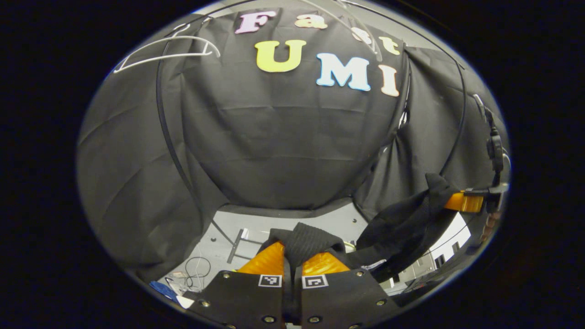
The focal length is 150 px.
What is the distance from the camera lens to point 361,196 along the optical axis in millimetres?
1245

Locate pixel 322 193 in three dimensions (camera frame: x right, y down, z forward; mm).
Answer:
(258, 266, 1191)

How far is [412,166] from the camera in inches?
34.83

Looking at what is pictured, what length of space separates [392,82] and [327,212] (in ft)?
4.463

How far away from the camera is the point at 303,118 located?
2.810 feet

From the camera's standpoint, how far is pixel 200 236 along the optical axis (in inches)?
32.05

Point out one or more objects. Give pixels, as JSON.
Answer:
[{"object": "black knit garment", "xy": [397, 228]}]

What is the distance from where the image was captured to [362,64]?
676 millimetres

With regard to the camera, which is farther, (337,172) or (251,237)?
(337,172)

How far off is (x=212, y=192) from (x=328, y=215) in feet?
3.191

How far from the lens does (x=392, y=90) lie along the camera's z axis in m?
0.790

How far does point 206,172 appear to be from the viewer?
0.957m

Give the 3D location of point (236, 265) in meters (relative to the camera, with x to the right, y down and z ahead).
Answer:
(-0.352, 0.719, 0.670)

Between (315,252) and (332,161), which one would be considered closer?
(315,252)

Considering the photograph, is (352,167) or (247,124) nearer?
(247,124)

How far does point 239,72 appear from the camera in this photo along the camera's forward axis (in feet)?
2.180

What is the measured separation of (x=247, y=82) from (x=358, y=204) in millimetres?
1431

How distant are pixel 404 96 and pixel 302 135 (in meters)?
0.981
